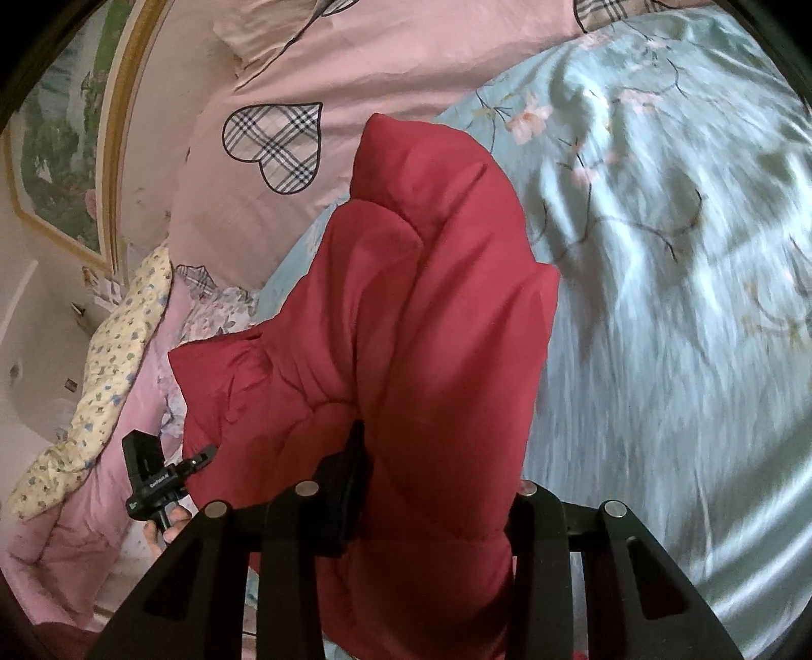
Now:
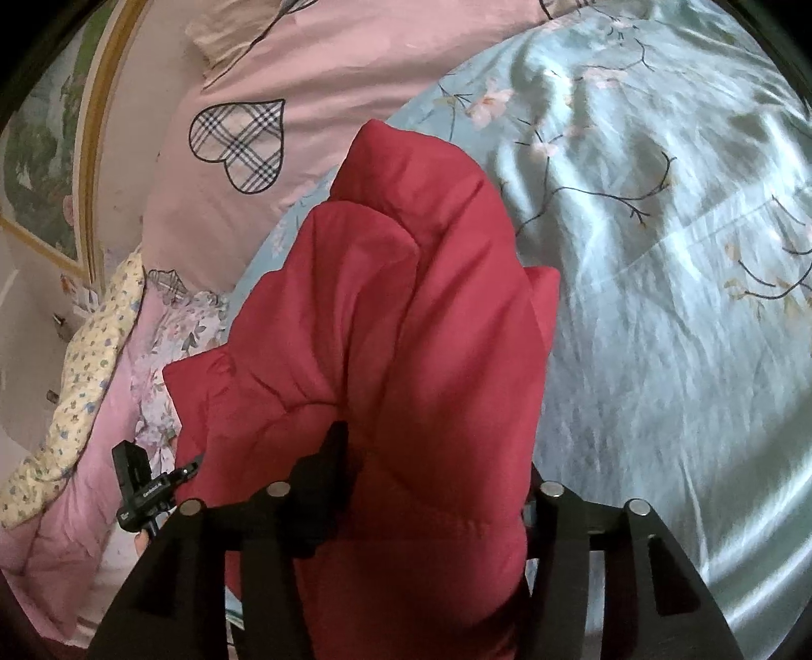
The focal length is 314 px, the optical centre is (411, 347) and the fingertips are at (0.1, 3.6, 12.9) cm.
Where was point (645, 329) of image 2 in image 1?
[671, 356]
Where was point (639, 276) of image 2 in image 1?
[669, 308]
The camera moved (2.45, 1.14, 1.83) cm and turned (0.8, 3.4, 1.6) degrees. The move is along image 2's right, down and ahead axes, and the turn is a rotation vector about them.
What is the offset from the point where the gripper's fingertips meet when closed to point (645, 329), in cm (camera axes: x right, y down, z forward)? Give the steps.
Match in image 1: (671, 356)
Lens distortion: too large to triangulate
Depth by eye ≈ 11.5 cm
Right of the camera ≈ 10.8 cm
Down from the camera ≈ -0.8 cm
Offset = (right, down, depth) - fingertips = (10.8, -0.8, 11.5) - (0.1, 3.6, 12.9) = (10.7, -4.4, -1.4) cm
Between the fingers? no
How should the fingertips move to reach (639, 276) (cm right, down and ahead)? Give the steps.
Match in image 1: (669, 308)
Lens distortion: too large to triangulate
Depth by eye ≈ 12.3 cm
Right of the camera ≈ 11.3 cm
Down from the camera ≈ -3.6 cm
Offset = (right, down, depth) - fingertips = (11.3, -3.6, 12.3) - (0.1, 3.6, 12.9) = (11.2, -7.2, -0.6) cm
Between the fingers? no
